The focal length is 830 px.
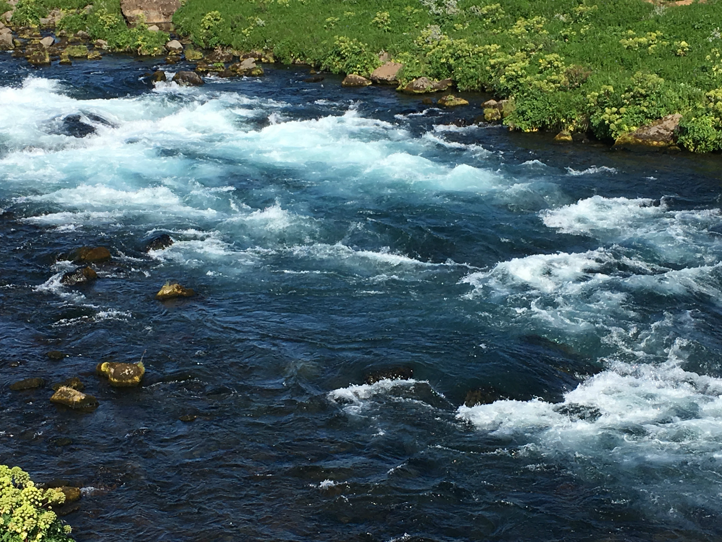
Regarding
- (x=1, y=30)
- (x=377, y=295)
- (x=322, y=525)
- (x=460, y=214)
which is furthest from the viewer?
(x=1, y=30)

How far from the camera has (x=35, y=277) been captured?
20.2m

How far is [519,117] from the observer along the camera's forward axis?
29438mm

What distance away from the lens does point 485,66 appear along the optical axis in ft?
110

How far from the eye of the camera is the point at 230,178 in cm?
2623

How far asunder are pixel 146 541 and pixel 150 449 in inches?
91.6

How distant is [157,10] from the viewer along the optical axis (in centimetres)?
4734

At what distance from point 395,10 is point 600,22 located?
10909 mm

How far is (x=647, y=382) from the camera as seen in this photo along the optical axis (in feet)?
50.8

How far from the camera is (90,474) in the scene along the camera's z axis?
13.7m

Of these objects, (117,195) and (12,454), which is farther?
(117,195)

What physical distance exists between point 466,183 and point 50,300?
12.4 m

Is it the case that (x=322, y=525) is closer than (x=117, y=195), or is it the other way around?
(x=322, y=525)

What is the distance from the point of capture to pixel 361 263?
2062cm

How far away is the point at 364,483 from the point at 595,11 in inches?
1158

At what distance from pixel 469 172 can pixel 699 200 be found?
22.0ft

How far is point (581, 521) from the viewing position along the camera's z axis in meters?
12.5

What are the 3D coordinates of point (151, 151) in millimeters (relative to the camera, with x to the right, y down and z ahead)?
(-7155, -4081, 28391)

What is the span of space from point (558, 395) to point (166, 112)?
22064mm

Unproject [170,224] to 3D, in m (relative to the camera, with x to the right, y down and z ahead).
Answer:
(-5.29, -1.29, 23.05)

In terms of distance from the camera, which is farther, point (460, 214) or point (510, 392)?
point (460, 214)

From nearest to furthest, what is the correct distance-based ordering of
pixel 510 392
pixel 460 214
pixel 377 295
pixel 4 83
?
pixel 510 392 < pixel 377 295 < pixel 460 214 < pixel 4 83

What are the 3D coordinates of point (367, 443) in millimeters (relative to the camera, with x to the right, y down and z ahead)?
(112, 2962, 14281)
